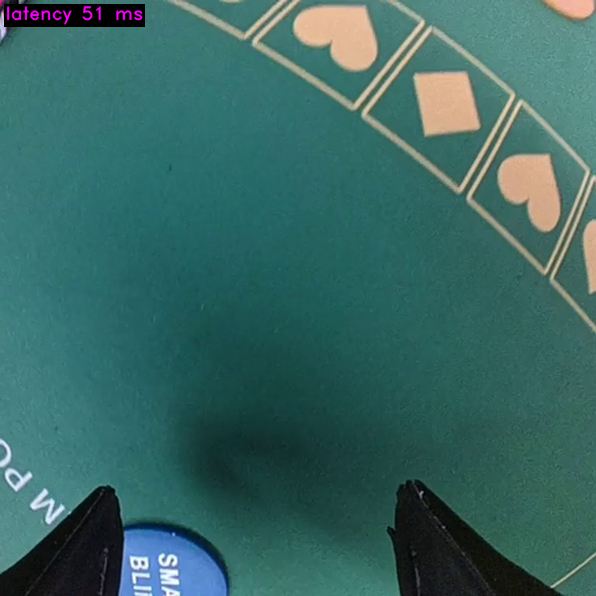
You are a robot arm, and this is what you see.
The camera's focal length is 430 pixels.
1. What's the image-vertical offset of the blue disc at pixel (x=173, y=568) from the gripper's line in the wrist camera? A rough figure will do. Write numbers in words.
down four centimetres
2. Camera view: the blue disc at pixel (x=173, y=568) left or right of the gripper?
left
